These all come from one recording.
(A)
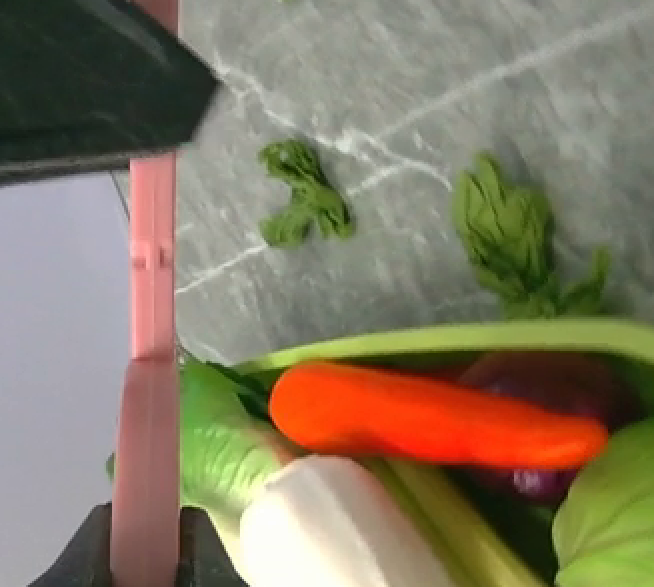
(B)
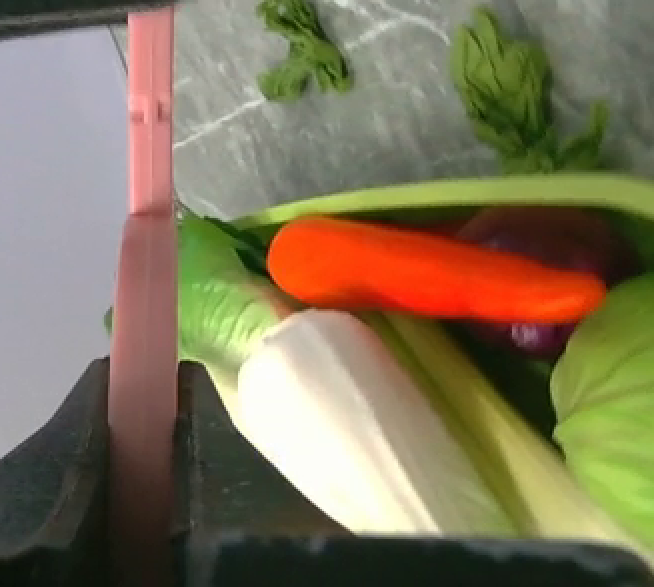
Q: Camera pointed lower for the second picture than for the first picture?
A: yes
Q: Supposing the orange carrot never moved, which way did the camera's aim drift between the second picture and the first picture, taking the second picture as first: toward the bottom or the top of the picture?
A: the top
